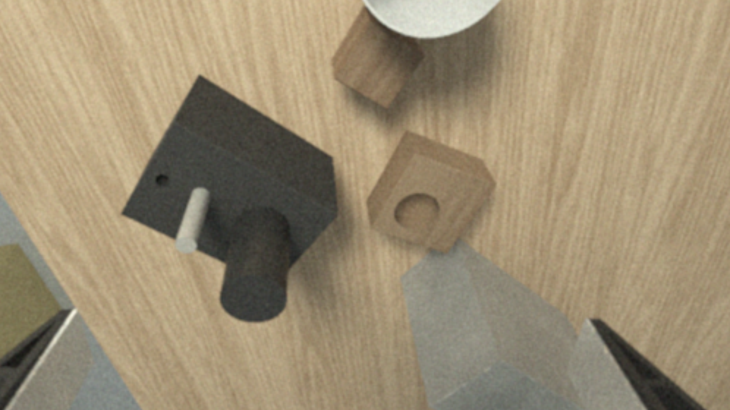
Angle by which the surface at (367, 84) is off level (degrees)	0
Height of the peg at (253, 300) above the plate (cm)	5.9
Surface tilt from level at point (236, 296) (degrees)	0
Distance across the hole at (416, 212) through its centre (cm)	3.2
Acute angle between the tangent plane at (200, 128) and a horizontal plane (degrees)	89
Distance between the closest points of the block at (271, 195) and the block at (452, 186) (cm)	3.9
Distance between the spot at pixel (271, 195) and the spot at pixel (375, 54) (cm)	9.8
